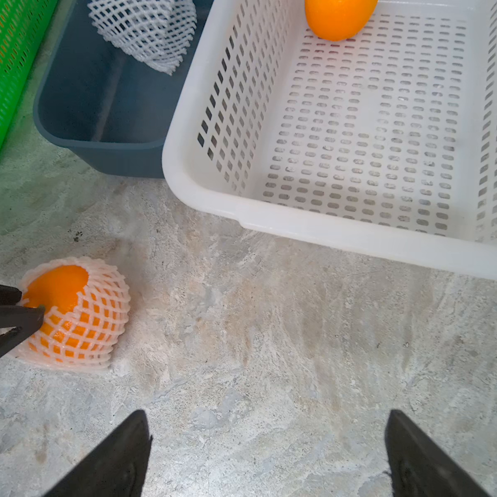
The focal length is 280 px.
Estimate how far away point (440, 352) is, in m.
0.228
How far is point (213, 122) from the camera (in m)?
0.209
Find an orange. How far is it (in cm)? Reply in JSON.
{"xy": [337, 19], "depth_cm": 28.4}
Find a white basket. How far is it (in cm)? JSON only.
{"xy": [464, 126], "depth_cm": 26.9}
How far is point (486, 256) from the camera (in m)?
0.143
